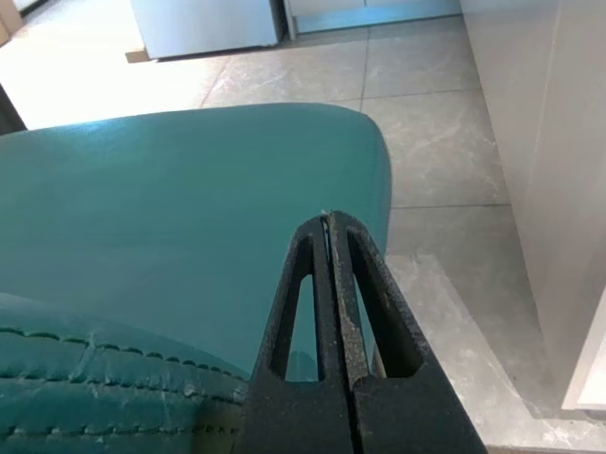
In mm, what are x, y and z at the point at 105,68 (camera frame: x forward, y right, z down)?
(2334, -922, -740)

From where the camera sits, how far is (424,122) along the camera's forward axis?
1.519m

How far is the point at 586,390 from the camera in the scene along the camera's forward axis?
691mm

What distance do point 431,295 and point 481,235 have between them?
0.209 meters

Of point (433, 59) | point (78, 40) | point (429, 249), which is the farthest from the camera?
point (78, 40)

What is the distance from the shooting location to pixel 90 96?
215.7 centimetres

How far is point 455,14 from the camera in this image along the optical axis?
6.678 ft

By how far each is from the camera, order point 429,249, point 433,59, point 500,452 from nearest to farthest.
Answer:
point 500,452 → point 429,249 → point 433,59

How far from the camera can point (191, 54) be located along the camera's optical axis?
91.19 inches

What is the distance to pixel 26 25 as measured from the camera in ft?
10.003

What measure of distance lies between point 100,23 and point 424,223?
2.390 m

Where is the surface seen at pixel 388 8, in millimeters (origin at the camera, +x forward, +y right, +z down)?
(2110, 352, -903)

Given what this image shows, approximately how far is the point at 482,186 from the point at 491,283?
32.1cm

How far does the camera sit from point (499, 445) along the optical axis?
0.775m

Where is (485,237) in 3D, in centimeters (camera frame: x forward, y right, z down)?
(112.9, 40.8, 2.3)

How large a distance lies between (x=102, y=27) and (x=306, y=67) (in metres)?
1.424

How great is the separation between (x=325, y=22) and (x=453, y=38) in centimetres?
56.4

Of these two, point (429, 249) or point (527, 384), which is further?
point (429, 249)

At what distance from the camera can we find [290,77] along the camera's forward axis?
1.925 meters

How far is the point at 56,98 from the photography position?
2210mm

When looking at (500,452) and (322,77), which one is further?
(322,77)

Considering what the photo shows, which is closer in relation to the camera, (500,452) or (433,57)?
(500,452)

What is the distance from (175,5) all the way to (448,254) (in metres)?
1.707
